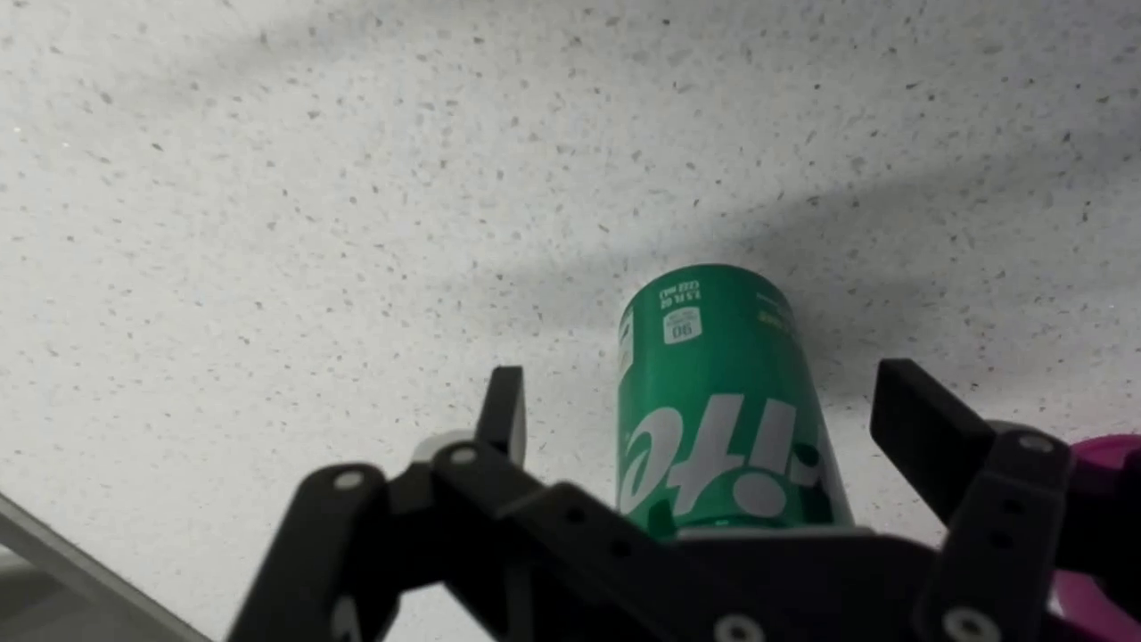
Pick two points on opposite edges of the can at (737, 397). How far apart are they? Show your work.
True span ≈ 5.6 cm
Edge pixels: (617, 406), (816, 392)
Apparent span = √((816 - 617)² + (406 - 392)²) = 199 px
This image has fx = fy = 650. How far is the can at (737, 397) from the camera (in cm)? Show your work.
Depth = focal length · true span / apparent span = 650 · 5.6 / 199 = 18.3 cm
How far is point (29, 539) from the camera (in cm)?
35.7
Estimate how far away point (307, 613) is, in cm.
8.2
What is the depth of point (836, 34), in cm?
16.3
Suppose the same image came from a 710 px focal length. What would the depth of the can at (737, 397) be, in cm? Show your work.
Depth = focal length · true span / apparent span = 710 · 5.6 / 199 = 20.0 cm
